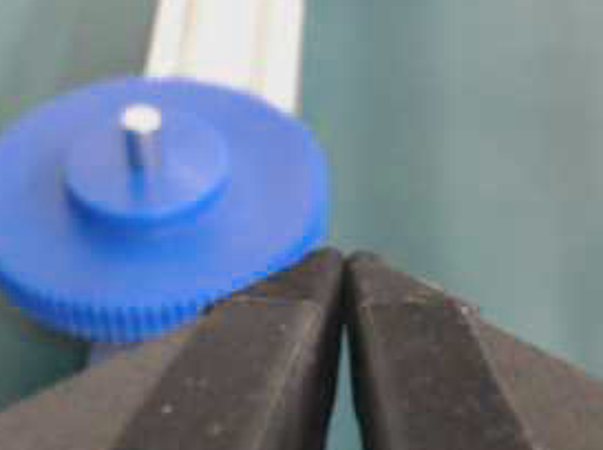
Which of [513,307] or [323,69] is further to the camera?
[323,69]

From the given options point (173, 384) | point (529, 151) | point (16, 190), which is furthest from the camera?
point (529, 151)

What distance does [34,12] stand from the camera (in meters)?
0.669

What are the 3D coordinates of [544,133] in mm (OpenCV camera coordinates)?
(103, -39, 593)

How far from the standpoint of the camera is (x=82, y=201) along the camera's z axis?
1.493 feet

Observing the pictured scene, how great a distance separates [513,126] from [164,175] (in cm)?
19.0

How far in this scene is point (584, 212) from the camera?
1.801ft

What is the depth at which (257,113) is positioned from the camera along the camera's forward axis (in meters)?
0.498

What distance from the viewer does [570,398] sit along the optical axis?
0.362 ft

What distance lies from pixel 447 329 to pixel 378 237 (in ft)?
1.333

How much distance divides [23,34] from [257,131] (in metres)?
0.205

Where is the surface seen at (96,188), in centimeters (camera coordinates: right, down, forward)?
(-6.6, -1.2, 46.0)

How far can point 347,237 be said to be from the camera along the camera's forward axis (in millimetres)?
535

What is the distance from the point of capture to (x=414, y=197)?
21.90 inches

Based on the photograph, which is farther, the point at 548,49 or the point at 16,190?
the point at 548,49

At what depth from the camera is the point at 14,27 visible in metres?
0.657

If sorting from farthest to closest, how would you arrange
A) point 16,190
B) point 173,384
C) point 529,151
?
point 529,151, point 16,190, point 173,384

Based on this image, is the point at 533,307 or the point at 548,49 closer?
the point at 533,307

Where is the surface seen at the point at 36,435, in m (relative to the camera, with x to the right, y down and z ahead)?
(-0.019, 0.015, 0.101)

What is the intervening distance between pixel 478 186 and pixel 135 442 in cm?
46.7

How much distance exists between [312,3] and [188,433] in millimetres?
593

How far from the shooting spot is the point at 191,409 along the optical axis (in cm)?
11.0
